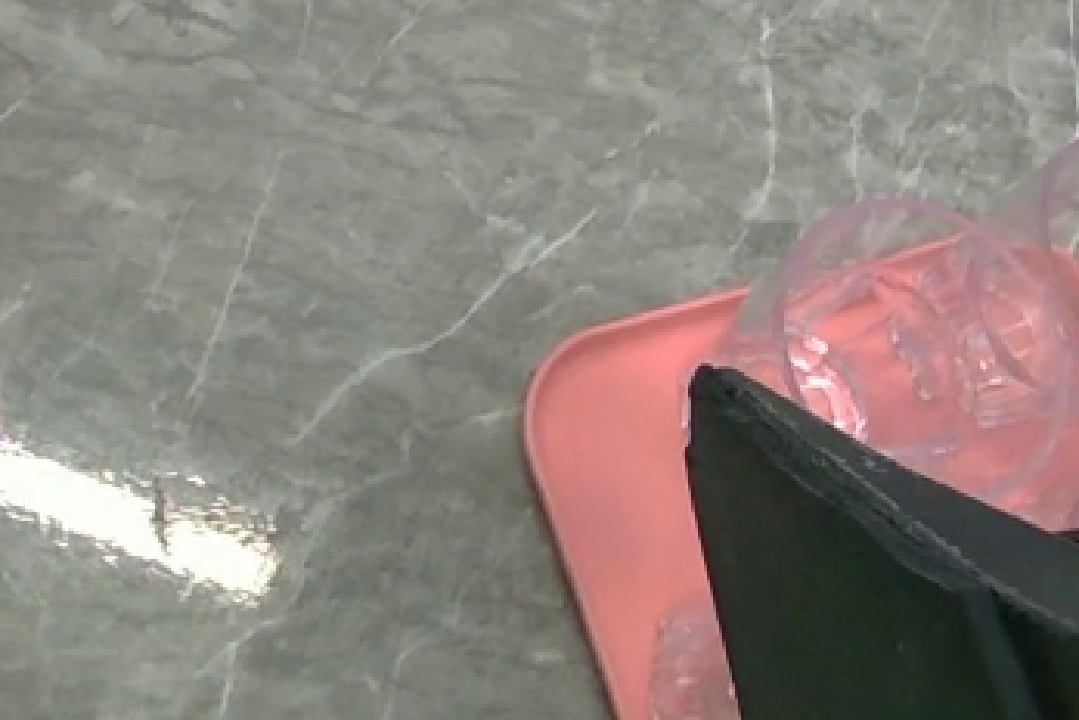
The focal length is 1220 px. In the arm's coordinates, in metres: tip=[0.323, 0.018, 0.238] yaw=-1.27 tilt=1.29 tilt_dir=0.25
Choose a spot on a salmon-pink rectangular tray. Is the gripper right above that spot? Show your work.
Salmon-pink rectangular tray: at (609, 398)
Going straight down, the gripper lands at: (220, 604)
Gap right in the image ≈ 0.119 m
Gap up in the image ≈ 0.068 m
Image right, in the arm's axes = (cos(yaw), sin(yaw)) = (cos(-1.27), sin(-1.27)) = (0.296, -0.955)
Image up, in the arm's axes = (-sin(yaw), cos(yaw)) = (0.955, 0.296)
Move = gap right × image right + gap up × image up = 0.119 × (0.296, -0.955) + 0.068 × (0.955, 0.296) = (0.100, -0.094) m
New position = tip + move = (0.323, 0.018) + (0.100, -0.094) = (0.423, -0.076) m
Distance to move = √(0.100² + (-0.094)²) = 0.137 m
Lined up (within 0.02 m)? 0.137 ≥ 0.02, so no
